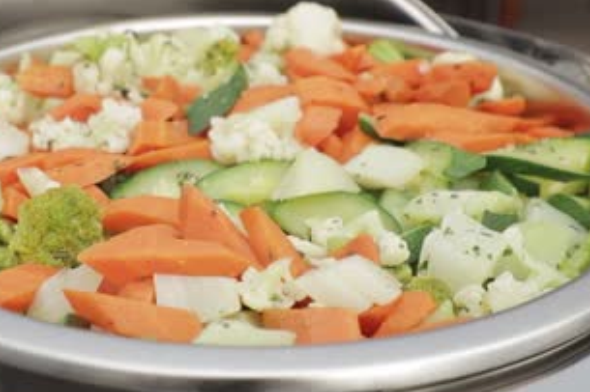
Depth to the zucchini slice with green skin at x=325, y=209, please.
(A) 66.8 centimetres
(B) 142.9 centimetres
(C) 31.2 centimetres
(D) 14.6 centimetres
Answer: A
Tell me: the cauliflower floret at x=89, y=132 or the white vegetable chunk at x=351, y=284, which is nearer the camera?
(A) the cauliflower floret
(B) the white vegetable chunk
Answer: B
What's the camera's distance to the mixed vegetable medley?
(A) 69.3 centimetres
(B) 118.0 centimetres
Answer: A
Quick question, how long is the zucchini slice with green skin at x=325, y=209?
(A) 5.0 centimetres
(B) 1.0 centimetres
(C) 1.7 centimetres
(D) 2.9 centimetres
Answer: A
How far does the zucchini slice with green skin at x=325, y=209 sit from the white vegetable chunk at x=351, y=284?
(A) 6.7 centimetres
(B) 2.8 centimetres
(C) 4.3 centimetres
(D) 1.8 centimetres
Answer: A
